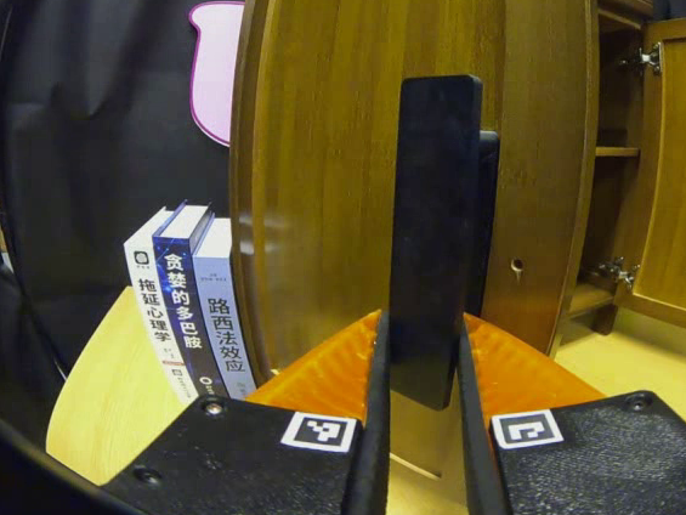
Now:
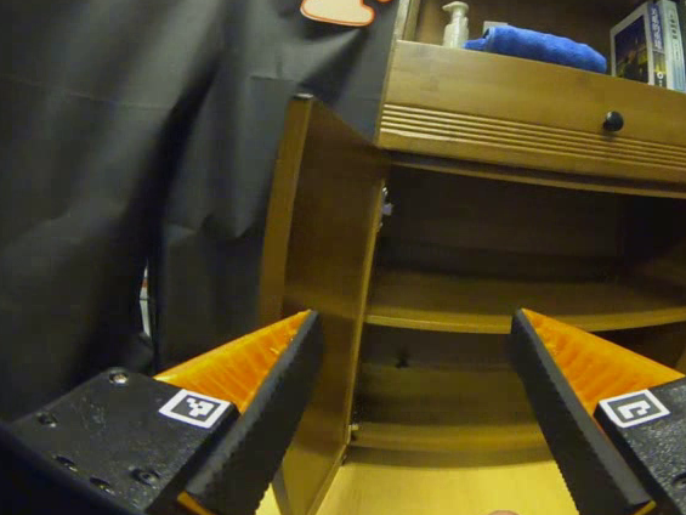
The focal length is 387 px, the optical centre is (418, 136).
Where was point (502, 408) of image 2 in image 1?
hidden
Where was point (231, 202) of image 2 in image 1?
[84, 72]
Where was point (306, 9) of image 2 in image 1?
out of view
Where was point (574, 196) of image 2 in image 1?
hidden
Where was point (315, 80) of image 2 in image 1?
out of view
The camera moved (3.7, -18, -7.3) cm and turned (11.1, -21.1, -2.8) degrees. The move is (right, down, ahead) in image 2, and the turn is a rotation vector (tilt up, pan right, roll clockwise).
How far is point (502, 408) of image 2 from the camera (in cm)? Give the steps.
Match in image 1: hidden, so can't triangulate
Estimated depth: about 55.4 cm
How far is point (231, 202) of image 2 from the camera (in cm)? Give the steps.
Match in image 1: (84, 72)
Lens distortion: too large to triangulate
Estimated depth: about 69.6 cm
